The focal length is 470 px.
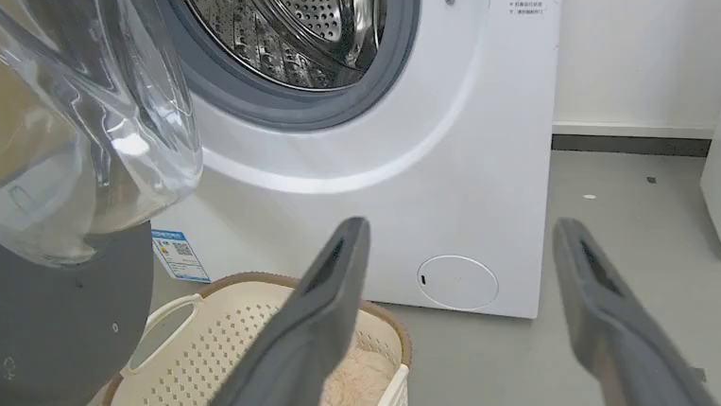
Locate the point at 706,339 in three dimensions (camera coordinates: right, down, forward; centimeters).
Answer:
(48.3, 19.3, 56.8)

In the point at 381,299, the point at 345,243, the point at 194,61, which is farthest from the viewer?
the point at 381,299

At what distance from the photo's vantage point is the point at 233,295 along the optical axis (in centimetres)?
63.9

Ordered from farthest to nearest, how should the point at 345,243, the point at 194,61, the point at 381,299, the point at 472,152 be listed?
the point at 381,299, the point at 194,61, the point at 472,152, the point at 345,243

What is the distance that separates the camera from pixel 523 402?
1.860 ft

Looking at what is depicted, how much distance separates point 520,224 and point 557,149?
553 millimetres

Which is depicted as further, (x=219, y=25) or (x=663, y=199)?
(x=663, y=199)

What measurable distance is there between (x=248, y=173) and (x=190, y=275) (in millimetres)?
279

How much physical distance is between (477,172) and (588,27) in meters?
0.523

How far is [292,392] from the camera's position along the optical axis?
0.075m

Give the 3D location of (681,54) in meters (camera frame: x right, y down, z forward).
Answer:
(0.602, -0.284, 0.774)

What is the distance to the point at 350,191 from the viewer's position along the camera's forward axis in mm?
588

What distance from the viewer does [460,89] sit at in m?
0.470

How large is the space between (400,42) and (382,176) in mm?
161

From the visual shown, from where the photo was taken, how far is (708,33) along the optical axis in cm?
73.5

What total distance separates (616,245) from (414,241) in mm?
397

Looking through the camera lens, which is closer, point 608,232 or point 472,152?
point 472,152

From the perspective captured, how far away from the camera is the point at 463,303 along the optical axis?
0.654m

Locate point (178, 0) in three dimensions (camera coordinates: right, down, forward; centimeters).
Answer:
(-21.5, -24.4, 60.4)

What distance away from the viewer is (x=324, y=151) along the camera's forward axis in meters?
0.586

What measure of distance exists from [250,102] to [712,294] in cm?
71.6

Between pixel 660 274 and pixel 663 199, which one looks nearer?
pixel 660 274

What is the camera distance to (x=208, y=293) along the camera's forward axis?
2.044 feet
